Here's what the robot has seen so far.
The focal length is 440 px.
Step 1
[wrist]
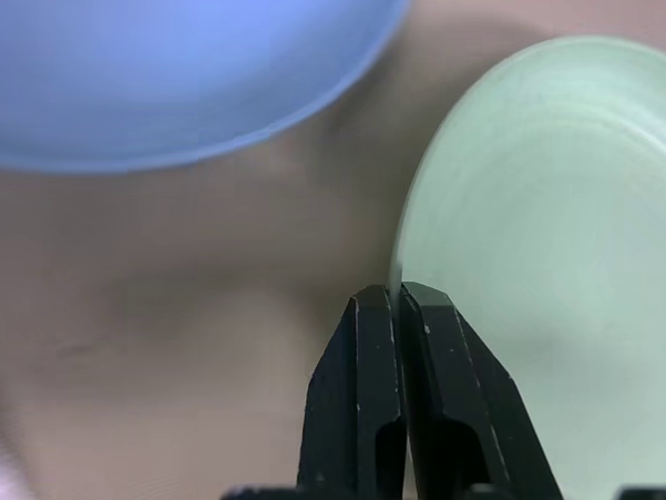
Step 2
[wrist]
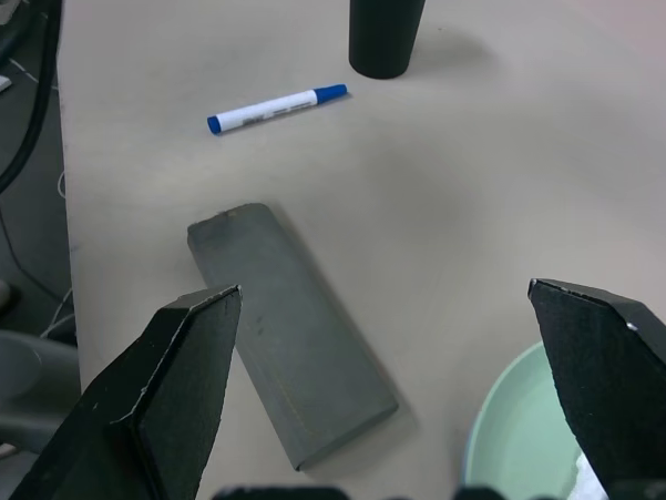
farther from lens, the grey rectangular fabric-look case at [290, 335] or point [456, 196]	Point [456, 196]
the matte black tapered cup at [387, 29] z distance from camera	364 mm
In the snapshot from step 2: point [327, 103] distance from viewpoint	374 mm
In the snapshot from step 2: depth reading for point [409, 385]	240 mm
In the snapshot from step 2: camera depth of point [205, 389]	80 mm
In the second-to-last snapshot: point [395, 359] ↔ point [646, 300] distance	135 mm
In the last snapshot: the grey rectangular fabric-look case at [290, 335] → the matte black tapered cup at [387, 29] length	270 mm
